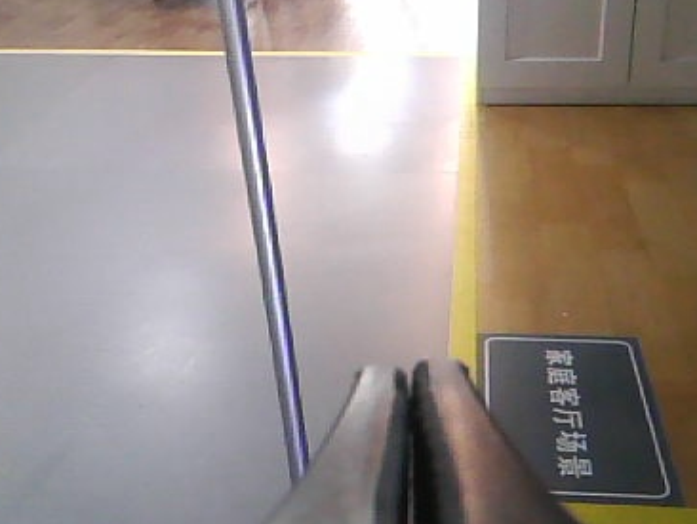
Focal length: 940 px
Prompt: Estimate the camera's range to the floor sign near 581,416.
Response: 156.1 cm

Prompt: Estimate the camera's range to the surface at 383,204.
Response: 232.7 cm

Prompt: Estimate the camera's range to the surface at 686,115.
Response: 277.9 cm

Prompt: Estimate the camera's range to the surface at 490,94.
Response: 294.7 cm

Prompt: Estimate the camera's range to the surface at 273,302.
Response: 98.2 cm

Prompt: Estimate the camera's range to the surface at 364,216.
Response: 227.7 cm

